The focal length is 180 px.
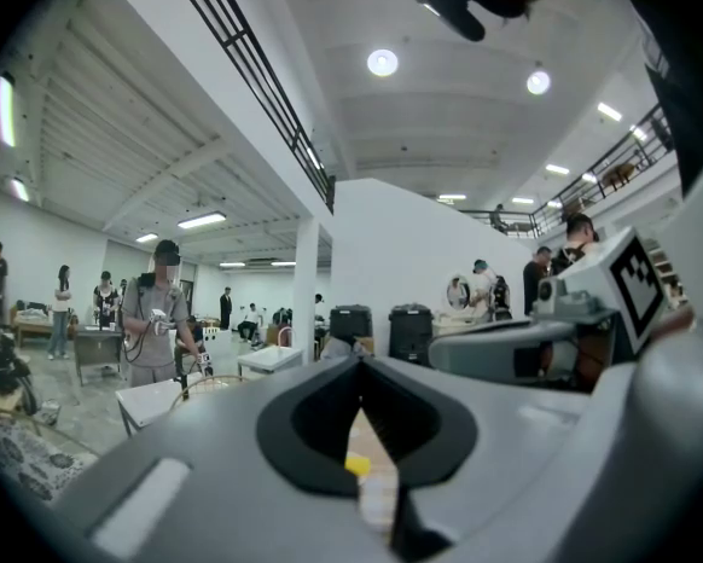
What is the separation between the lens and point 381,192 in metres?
3.48

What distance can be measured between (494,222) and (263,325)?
7970mm

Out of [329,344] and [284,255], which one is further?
[284,255]

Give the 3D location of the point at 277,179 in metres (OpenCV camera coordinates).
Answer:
(-0.798, -1.076, 1.681)

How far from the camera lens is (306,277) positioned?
97.33 inches

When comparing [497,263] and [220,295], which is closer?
[497,263]

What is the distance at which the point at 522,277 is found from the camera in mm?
2741

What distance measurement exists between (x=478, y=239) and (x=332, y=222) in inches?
114.13

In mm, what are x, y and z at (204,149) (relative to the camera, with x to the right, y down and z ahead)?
(-1476, -1284, 1240)

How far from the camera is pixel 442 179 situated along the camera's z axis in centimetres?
628.2

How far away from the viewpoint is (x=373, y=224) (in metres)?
3.39

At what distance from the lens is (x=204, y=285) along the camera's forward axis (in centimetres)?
515.3

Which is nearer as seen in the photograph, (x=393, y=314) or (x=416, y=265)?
(x=393, y=314)

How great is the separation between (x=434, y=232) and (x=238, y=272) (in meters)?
6.00

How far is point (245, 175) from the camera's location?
1.88 metres

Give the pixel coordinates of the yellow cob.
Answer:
[358, 464]

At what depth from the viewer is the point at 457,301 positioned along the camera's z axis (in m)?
2.87

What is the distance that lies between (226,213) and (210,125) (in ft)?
7.23
